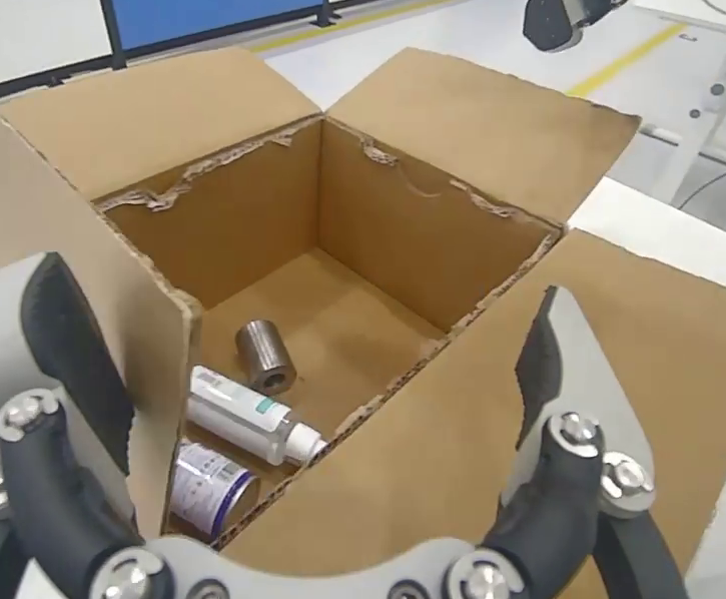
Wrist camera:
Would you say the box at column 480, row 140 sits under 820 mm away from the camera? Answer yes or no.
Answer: yes
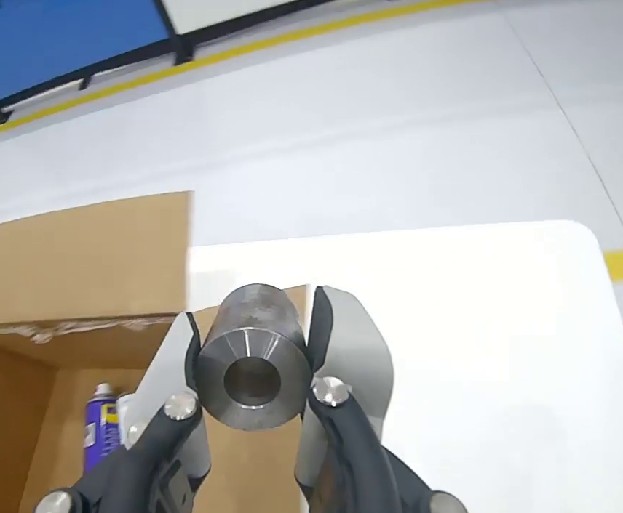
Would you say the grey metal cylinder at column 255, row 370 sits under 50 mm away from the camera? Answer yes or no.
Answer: no
